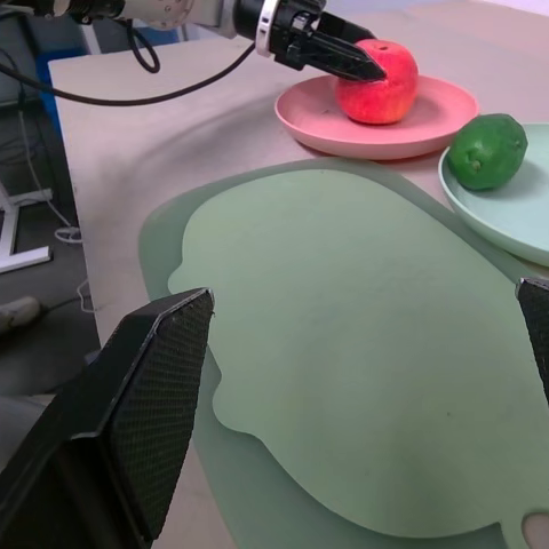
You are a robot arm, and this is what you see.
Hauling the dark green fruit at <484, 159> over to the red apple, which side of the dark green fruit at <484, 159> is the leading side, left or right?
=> left
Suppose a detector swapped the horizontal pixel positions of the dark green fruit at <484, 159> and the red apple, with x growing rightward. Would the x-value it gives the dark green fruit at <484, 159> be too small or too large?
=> too small
